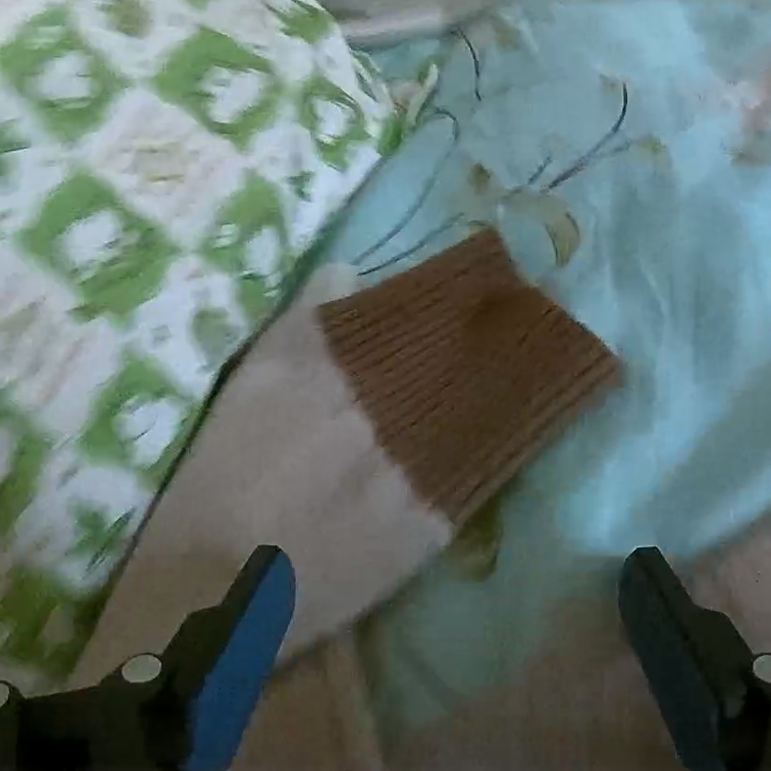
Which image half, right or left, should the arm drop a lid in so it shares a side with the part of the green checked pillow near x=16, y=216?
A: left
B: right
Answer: A
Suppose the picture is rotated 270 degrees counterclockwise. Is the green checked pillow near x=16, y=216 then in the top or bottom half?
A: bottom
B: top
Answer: B
